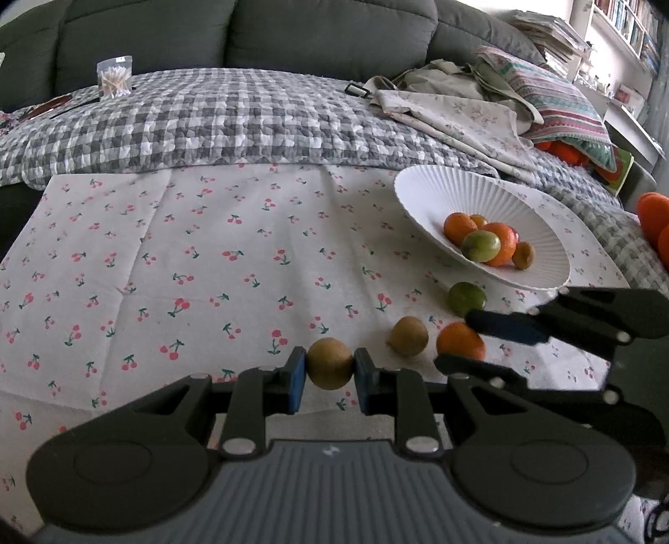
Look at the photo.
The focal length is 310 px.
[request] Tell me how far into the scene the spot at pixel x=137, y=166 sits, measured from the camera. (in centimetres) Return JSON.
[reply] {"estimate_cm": 31.9}
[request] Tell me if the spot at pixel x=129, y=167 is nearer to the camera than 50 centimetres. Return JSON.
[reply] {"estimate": true}
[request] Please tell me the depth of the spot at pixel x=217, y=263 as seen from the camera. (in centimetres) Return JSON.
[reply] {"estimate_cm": 24.4}
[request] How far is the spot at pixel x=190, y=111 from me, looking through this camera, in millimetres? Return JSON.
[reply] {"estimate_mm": 339}
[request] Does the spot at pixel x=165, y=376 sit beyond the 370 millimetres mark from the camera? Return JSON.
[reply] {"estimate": false}
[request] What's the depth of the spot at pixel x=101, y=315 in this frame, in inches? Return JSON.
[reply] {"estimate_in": 7.3}
